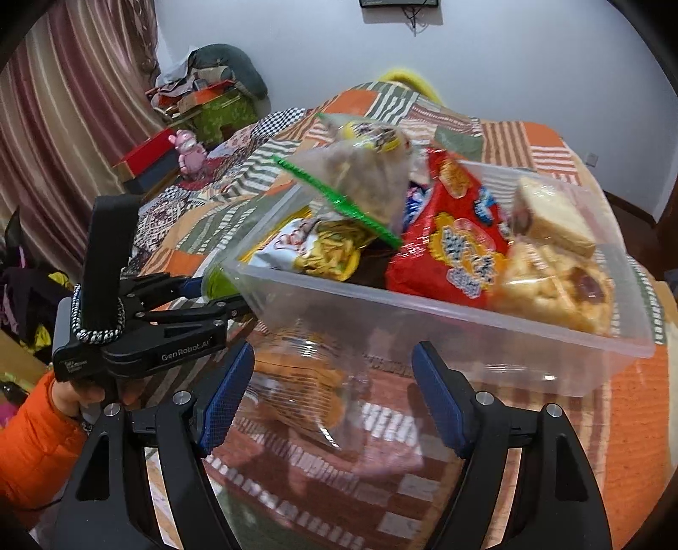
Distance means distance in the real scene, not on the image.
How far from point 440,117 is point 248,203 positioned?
574mm

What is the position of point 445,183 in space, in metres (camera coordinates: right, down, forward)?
(0.067, -0.057, 0.135)

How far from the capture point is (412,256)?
0.121 m

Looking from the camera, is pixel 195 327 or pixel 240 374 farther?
pixel 195 327

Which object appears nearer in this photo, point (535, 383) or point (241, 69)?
point (535, 383)

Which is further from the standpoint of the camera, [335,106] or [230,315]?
[335,106]

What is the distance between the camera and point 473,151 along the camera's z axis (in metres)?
0.429

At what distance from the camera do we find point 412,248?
0.400 ft

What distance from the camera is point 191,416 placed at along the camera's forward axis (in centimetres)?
6.7

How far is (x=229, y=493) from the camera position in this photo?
11.2 centimetres

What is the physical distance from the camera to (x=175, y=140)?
801mm

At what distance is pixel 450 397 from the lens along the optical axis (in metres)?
0.074

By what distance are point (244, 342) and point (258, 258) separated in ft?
0.190

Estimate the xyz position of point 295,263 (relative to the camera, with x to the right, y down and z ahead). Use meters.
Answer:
(-0.019, -0.010, 0.137)

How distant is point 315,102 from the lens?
4.416 feet

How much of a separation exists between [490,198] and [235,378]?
0.607ft

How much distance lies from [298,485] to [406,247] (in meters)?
0.142
